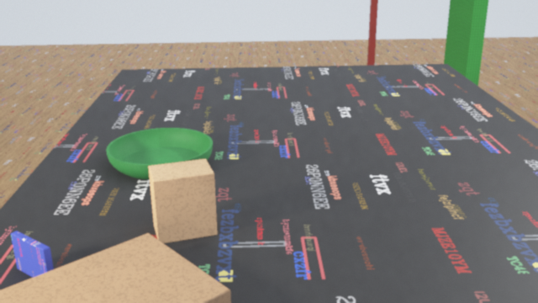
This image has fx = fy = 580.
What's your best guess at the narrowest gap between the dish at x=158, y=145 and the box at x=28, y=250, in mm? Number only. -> 198
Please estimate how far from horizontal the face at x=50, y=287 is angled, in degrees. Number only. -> 0
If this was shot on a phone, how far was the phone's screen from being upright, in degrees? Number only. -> 21
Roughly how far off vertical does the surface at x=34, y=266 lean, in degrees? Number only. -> 0
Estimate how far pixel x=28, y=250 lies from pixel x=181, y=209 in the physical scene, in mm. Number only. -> 147
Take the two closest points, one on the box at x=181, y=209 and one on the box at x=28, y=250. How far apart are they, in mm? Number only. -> 106
